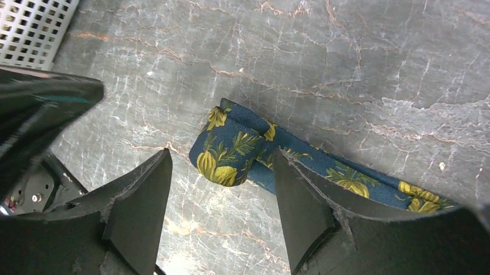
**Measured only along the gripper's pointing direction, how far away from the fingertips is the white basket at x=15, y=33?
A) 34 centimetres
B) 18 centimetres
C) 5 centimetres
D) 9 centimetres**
B) 18 centimetres

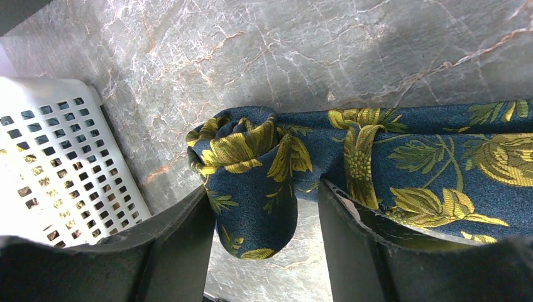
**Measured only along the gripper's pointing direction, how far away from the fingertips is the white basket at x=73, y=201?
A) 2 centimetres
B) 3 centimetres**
B) 3 centimetres

